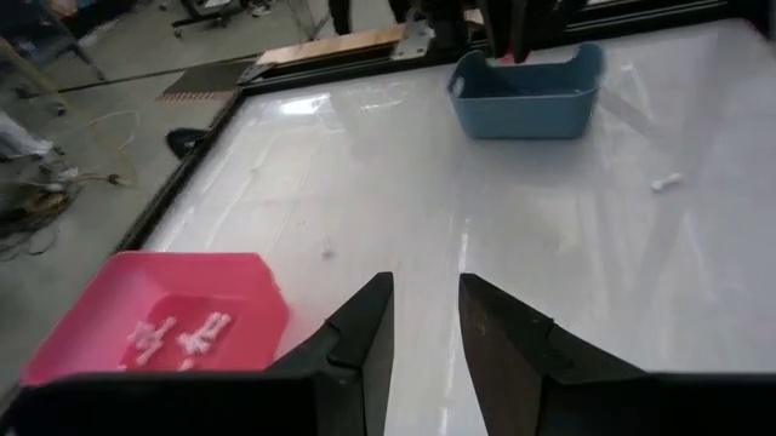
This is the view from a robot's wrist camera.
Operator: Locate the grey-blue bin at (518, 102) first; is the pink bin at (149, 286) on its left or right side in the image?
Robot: left
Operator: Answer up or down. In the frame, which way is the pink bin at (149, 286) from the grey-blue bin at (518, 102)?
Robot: down
